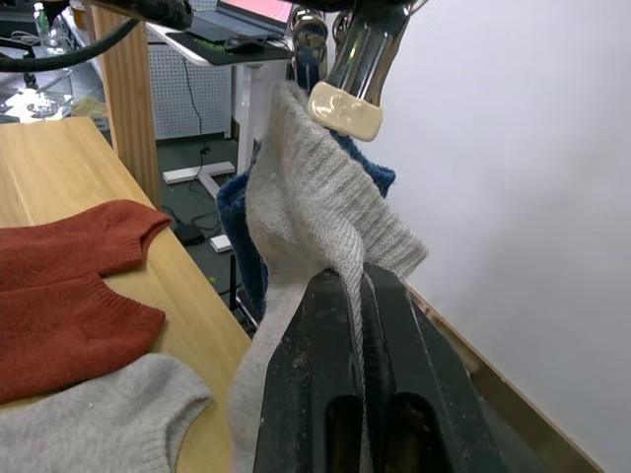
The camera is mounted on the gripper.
The surface at (169, 258) and the grey sock seen at (325, 227): which one is nearer to the camera?
a. the grey sock seen at (325, 227)
b. the surface at (169, 258)
-> a
Say the depth of the surface at (38, 361).
a. 3.4 inches
b. 7.0 inches
c. 10.0 inches
d. 4.9 inches
-> c
Which is further into the scene, the surface at (390, 360) or the surface at (26, 196)?
a. the surface at (390, 360)
b. the surface at (26, 196)
-> b
For this image, determine the depth of the surface at (249, 69).
a. 23.2 inches
b. 41.2 inches
-> b
how much farther is the surface at (58, 185) compared to the surface at (352, 198)
a. 18.9 inches
b. 8.6 inches
c. 12.7 inches
d. 28.0 inches
-> c
